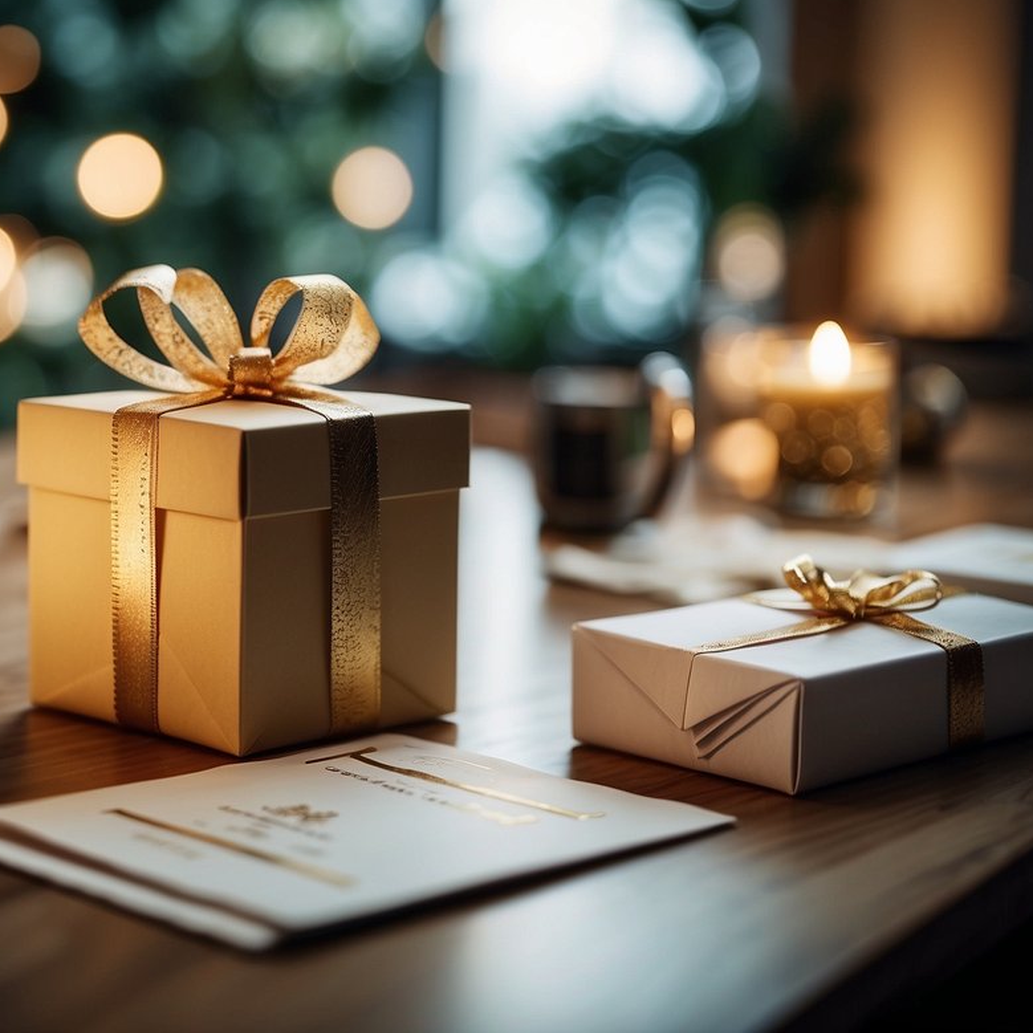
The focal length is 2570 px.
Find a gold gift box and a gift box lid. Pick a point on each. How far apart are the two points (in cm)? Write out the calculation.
Gold gift box: pixel (243, 562), depth: about 64.5 cm
Gift box lid: pixel (243, 451), depth: about 63.7 cm
Gap in the image plane: about 2.8 cm
Depth gap = 64.5 - 63.7 = 0.8 cm
Distance = sqrt(gap in the image plane^2 + depth gap^2) = sqrt(2.8^2 + 0.8^2) = 2.9 cm
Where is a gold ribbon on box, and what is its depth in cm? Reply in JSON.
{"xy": [261, 378], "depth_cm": 68.8}
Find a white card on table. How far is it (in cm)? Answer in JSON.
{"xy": [316, 837], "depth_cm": 58.2}
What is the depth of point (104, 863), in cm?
56.5
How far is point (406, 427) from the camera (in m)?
0.676
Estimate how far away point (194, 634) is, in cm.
66.1
